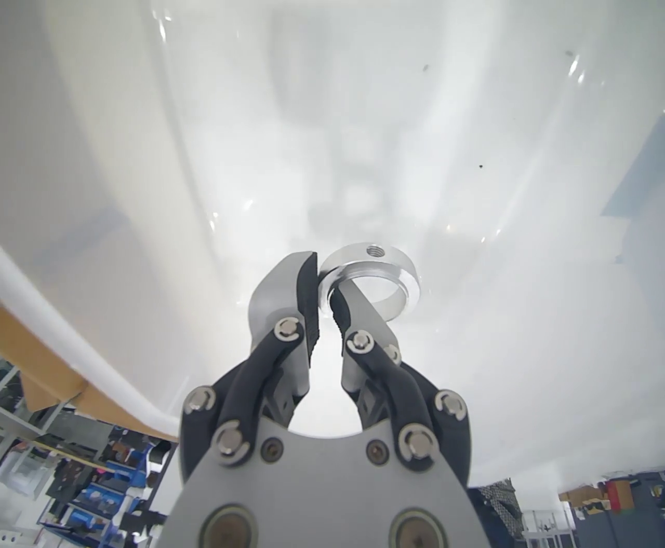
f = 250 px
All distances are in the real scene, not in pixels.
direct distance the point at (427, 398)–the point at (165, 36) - 17.5 centimetres
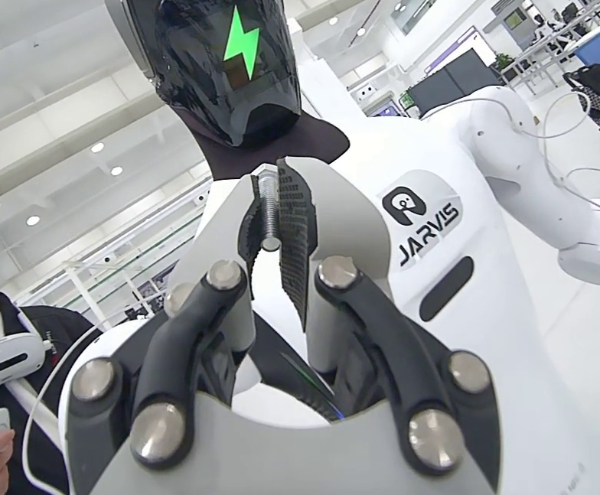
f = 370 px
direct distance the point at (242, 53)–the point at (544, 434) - 45.0 centimetres
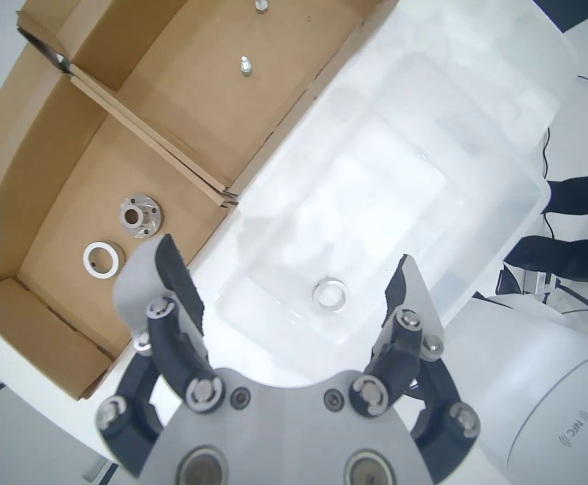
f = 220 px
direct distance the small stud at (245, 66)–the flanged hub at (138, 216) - 21.9 centimetres
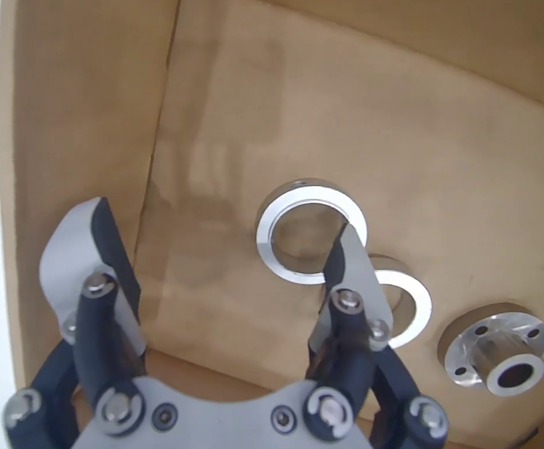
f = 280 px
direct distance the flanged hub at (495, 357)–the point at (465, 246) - 5.8 centimetres
